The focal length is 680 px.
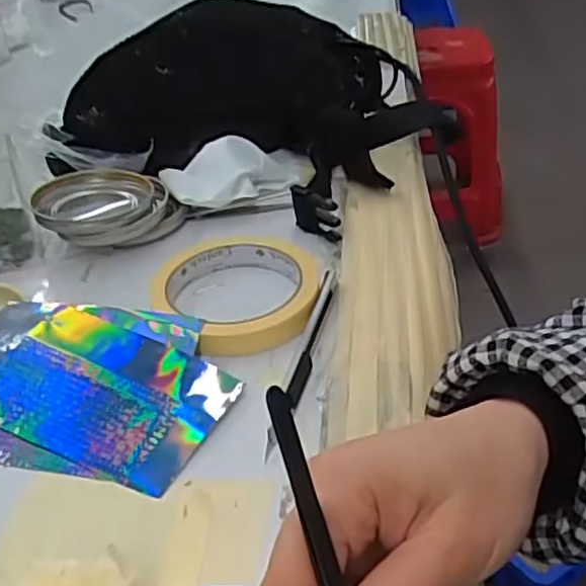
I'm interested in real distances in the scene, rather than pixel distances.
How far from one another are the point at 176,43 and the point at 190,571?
0.47 m

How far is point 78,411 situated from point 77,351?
0.127ft

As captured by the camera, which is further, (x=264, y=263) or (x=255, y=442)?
(x=264, y=263)

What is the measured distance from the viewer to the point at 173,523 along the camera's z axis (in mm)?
283

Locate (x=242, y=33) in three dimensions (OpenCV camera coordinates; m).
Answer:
(-0.042, -0.217, 0.592)

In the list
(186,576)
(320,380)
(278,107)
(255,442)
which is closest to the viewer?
(186,576)

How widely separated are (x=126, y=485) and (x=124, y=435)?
27 mm

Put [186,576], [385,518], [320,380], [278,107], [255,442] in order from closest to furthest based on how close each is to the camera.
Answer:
[385,518], [186,576], [255,442], [320,380], [278,107]

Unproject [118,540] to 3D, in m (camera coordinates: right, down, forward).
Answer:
(-0.072, 0.103, 0.279)

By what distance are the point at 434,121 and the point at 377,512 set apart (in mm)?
355

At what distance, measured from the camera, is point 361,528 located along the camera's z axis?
0.21 metres

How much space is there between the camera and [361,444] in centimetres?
22.5

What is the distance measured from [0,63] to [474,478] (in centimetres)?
79.8

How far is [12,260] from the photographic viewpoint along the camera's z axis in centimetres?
45.0

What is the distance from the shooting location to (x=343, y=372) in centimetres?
34.8

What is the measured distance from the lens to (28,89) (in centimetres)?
114.5

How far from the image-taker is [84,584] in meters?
0.23

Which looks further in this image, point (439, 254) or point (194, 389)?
point (439, 254)

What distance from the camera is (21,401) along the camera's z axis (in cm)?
34.2

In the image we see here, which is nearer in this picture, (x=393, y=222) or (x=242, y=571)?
(x=242, y=571)

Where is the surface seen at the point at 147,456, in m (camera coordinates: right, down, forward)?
(-0.067, 0.075, 0.311)

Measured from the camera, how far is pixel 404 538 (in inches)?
8.39

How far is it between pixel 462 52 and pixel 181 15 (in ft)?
4.56
